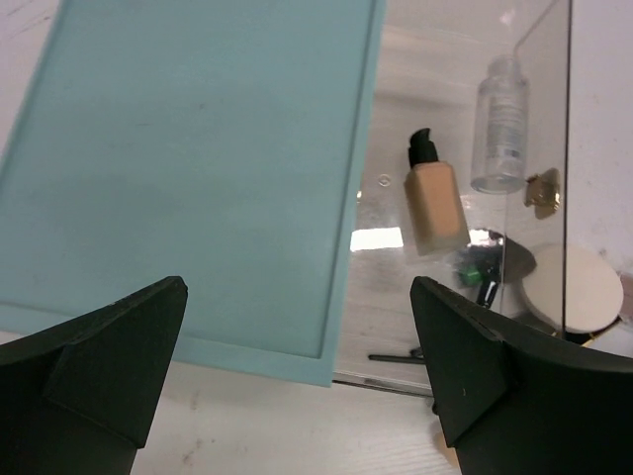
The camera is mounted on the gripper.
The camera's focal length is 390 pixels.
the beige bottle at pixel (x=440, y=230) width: 3.9 cm
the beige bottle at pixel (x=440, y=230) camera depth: 29.3 cm
